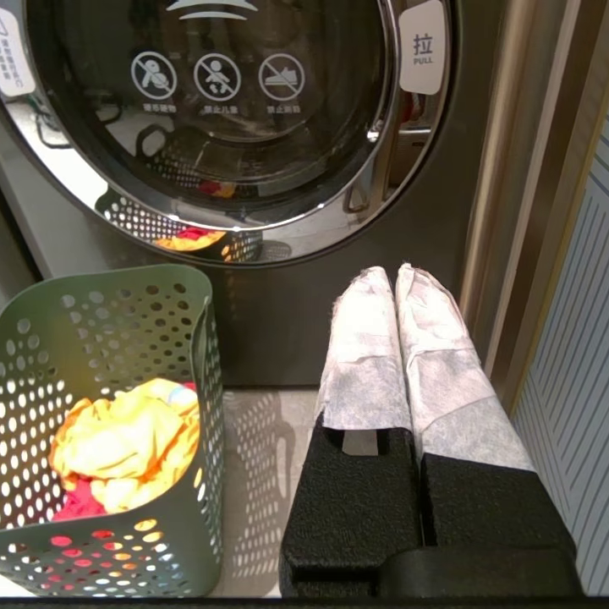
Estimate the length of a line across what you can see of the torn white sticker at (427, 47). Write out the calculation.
Real size ≈ 4.9 cm
Endpoints: (400, 47), (446, 47)
Apparent size = 446 - 400 = 46 px
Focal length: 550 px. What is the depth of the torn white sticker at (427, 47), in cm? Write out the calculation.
Depth = focal length × real size / apparent size = 550 × 4.9 / 46 = 58.6 cm
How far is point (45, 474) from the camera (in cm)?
70.3
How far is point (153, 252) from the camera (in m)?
0.75
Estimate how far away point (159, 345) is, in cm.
81.6
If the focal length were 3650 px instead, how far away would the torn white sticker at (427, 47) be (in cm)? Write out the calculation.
Depth = focal length × real size / apparent size = 3650 × 4.9 / 46 = 388.8 cm
